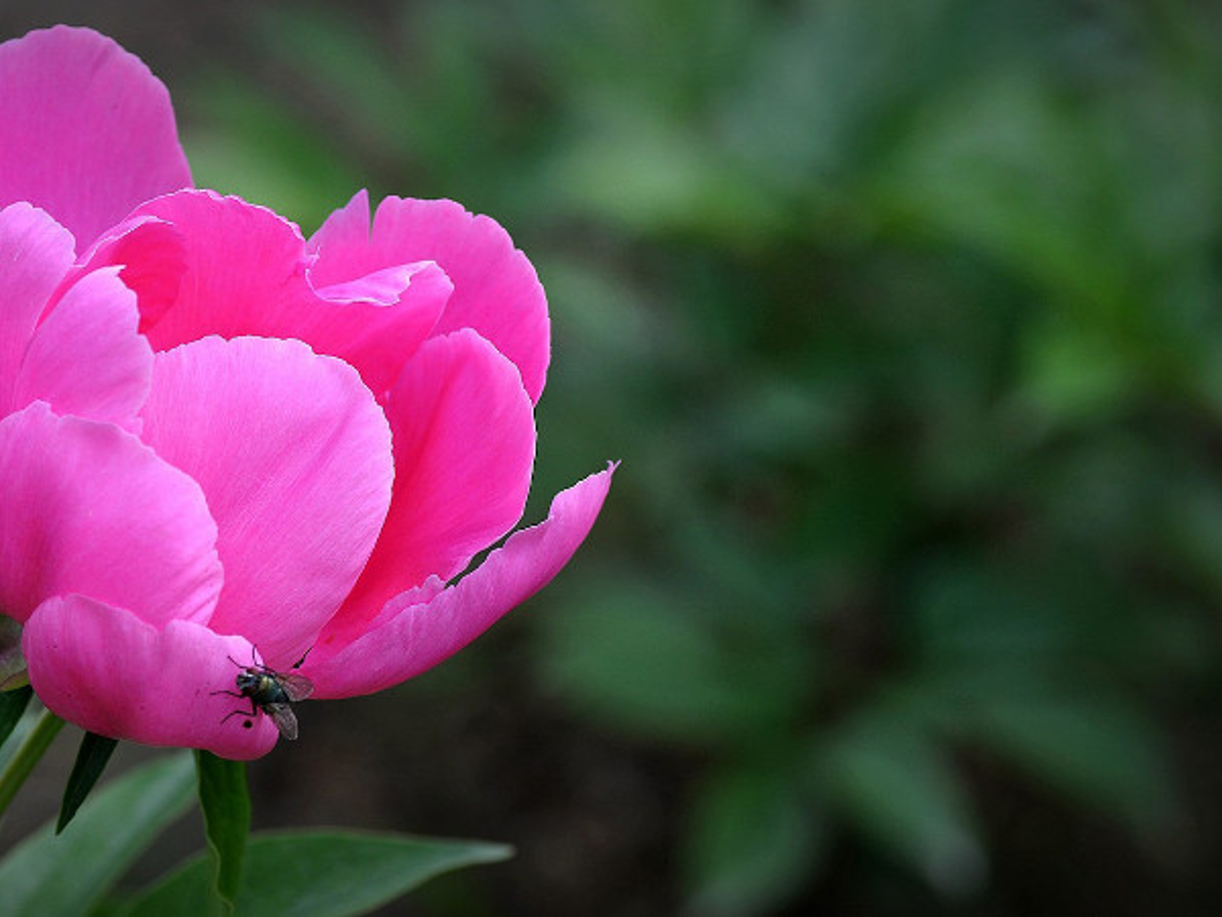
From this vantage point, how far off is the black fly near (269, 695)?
25.1 cm
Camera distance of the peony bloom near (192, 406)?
25.5 cm
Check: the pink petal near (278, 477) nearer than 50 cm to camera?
Yes
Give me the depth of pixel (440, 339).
26.8 cm
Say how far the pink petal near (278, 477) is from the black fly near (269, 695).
2.4 cm
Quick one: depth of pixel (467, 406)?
26.6 cm
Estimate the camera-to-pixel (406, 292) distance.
26.9 cm
